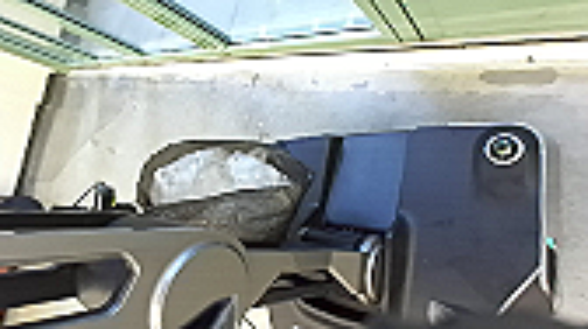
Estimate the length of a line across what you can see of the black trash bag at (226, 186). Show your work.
Actual span ≈ 26.9 cm
Edge pixels: (145, 166), (295, 203)
Apparent span = √((295 - 145)² + (203 - 166)²) = 154 px
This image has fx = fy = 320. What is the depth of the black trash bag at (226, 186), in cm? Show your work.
Distance = focal length · actual span / apparent span = 320 · 26.9 / 154 = 55.9 cm
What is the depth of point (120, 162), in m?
2.12
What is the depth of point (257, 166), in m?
0.58
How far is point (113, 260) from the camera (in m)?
0.25
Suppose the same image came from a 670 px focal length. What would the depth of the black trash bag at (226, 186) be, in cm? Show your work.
Distance = focal length · actual span / apparent span = 670 · 26.9 / 154 = 117.0 cm
